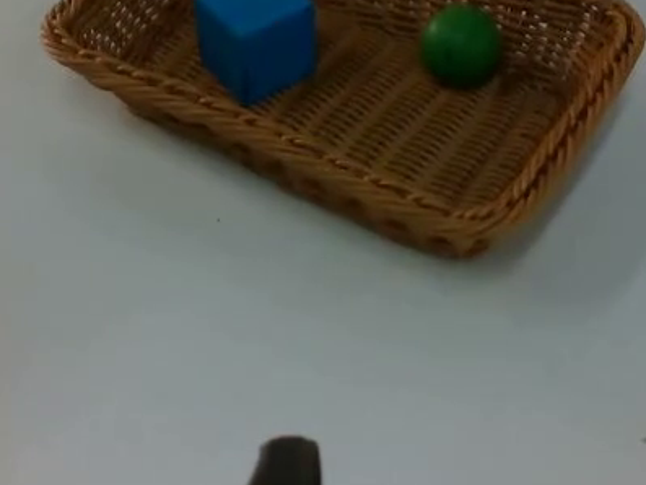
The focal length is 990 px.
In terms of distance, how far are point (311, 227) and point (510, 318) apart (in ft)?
0.371

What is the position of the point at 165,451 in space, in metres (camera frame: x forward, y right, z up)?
(0.435, -0.069, -0.092)

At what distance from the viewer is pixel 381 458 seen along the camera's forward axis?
17.04 inches

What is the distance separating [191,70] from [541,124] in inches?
7.97

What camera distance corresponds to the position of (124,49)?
0.579 m

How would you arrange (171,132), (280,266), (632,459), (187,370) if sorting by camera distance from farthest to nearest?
(171,132) → (280,266) → (187,370) → (632,459)

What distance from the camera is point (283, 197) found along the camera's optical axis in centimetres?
53.4

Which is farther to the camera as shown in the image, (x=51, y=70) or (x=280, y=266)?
(x=51, y=70)

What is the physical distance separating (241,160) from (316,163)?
0.083 metres

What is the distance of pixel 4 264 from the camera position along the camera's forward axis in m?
0.505

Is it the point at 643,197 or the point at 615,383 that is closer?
the point at 615,383

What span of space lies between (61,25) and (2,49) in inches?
3.91

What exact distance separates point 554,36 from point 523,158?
0.077 meters

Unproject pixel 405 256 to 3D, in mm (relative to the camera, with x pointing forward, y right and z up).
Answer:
(506, 42, -7)

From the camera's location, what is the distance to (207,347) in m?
0.471

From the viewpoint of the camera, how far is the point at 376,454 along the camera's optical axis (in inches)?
17.08

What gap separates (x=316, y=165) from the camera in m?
0.464

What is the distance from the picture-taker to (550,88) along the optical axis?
1.852 feet

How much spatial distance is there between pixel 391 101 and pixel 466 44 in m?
0.051

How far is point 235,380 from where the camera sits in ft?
1.505

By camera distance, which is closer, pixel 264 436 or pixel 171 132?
pixel 264 436

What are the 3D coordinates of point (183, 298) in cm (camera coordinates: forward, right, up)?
(49.0, -7.0, -2.8)

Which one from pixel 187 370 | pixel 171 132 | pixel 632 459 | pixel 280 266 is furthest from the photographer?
pixel 171 132
